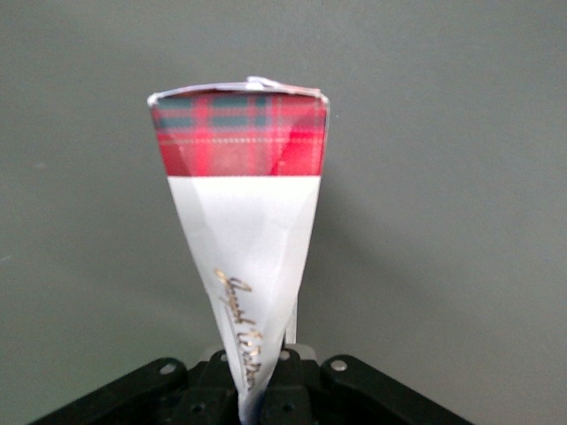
depth of the spot at (225, 186)
[meters] Tell me briefly.

Maybe 0.084 m.

depth of the spot at (317, 350)
[meters] Tell me briefly.

Maybe 0.350 m.

depth of the spot at (243, 224)
[meters] Tell me briefly.

Maybe 0.087 m.

depth of the spot at (72, 183)
[meters] Tell me briefly.

Maybe 0.314 m.

